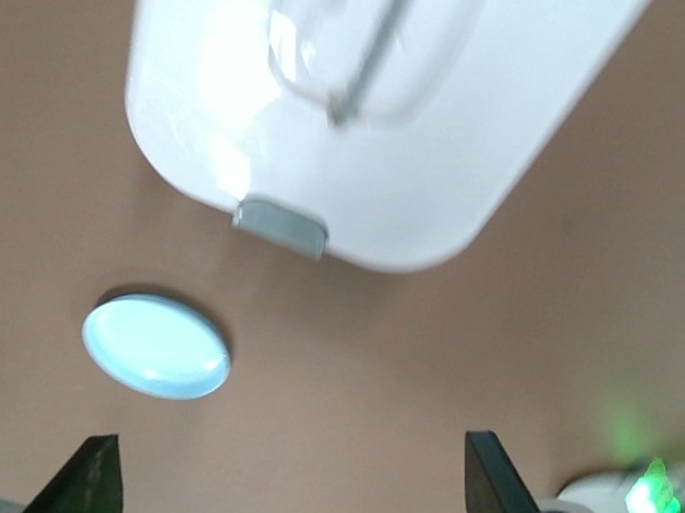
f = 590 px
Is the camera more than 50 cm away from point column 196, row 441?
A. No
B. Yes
B. Yes
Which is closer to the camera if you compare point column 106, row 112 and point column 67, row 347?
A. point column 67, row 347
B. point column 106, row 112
B. point column 106, row 112
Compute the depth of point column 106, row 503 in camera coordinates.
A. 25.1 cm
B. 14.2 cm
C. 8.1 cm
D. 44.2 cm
B. 14.2 cm
